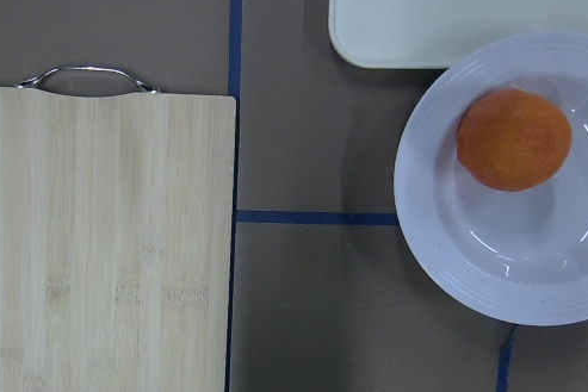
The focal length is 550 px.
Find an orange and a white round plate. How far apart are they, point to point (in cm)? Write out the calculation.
Orange: pixel (514, 135), depth ≈ 40.3 cm
White round plate: pixel (512, 254), depth ≈ 45.3 cm
Difference in the image plane ≈ 8.9 cm
Depth difference = 45.3 - 40.3 = 5.0 cm
Distance = √(difference in the image plane² + depth difference²) = √(8.9² + 5.0²) = 10.2 cm
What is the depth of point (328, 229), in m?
0.458
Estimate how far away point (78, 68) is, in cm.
43.6
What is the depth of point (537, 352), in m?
0.473
